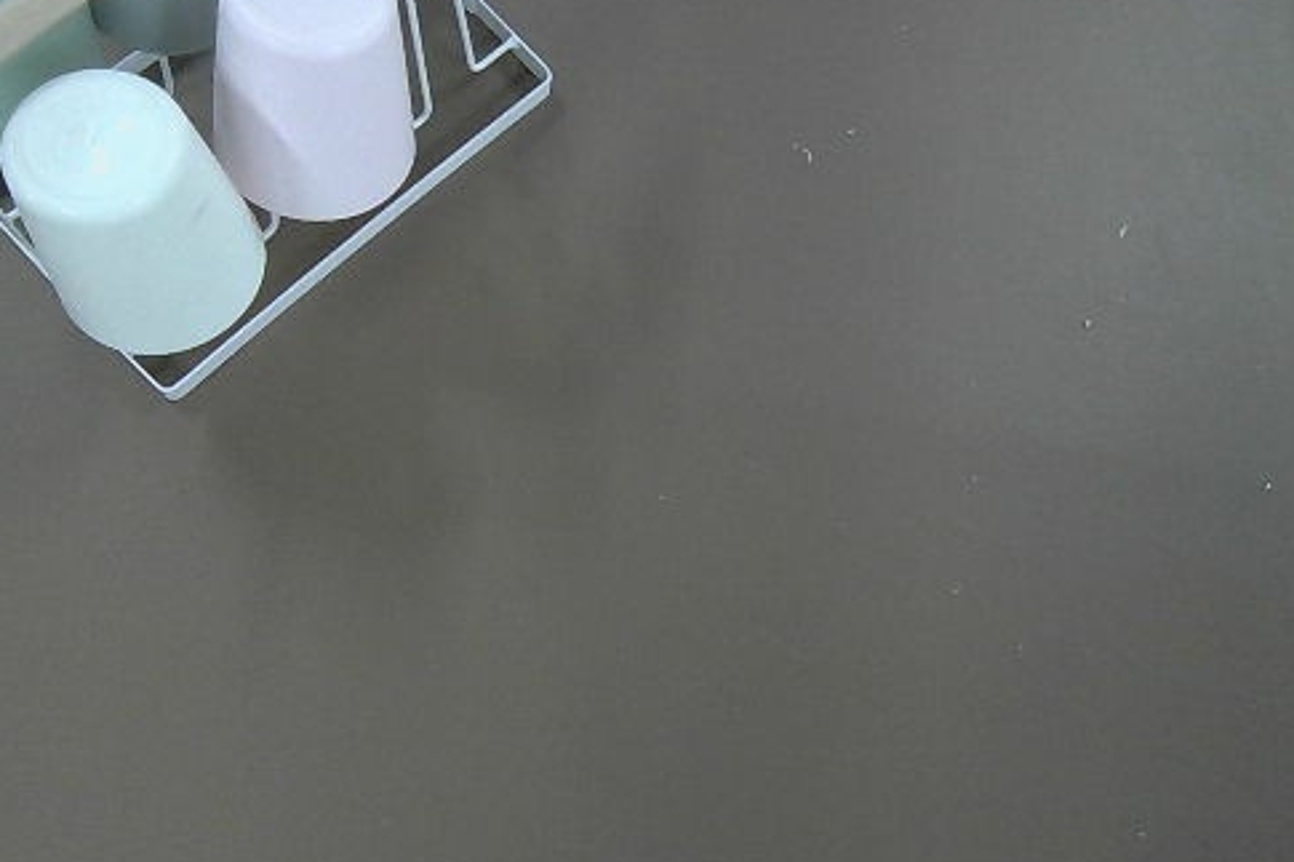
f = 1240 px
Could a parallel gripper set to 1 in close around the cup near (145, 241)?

No

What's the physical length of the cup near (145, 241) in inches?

4

